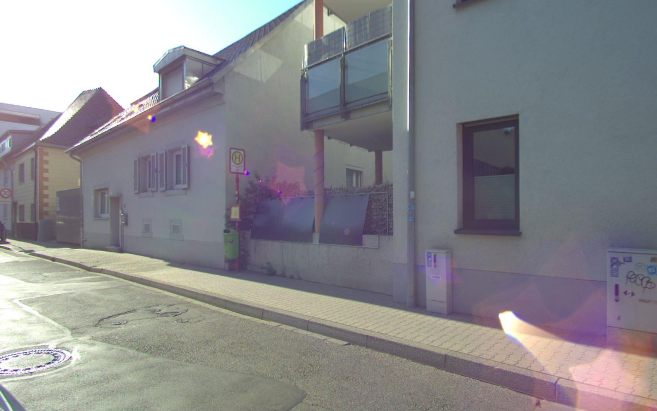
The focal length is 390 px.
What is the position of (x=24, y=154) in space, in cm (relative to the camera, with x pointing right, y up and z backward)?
(-2160, 352, -2671)

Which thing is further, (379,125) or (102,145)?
(102,145)

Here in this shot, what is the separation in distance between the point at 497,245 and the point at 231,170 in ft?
23.0

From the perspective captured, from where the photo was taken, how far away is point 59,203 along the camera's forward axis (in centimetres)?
2203

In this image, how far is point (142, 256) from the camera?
41.7 ft

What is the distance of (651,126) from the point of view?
4371mm

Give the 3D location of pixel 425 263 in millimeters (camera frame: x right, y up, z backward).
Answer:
(1483, -860, -6012)

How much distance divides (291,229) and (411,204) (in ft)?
11.4

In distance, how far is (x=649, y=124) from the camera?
14.5 ft

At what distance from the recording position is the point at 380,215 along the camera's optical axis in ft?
23.8

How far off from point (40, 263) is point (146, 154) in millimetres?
4963

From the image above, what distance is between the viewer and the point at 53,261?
42.8 feet

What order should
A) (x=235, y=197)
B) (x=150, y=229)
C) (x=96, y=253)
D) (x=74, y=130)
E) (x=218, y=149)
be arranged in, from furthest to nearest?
(x=74, y=130)
(x=96, y=253)
(x=150, y=229)
(x=218, y=149)
(x=235, y=197)

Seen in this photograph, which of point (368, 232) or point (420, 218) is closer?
point (420, 218)

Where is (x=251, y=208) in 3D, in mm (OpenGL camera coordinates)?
(-2002, -88, -10002)

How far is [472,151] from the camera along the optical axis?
19.0ft

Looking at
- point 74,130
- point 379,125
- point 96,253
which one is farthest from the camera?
point 74,130

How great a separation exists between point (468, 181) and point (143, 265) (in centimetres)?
917

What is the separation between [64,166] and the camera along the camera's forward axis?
2579cm

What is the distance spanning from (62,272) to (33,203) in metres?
18.7

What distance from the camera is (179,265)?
424 inches

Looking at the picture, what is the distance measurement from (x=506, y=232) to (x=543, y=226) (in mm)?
443

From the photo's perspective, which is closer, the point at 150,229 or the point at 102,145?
the point at 150,229
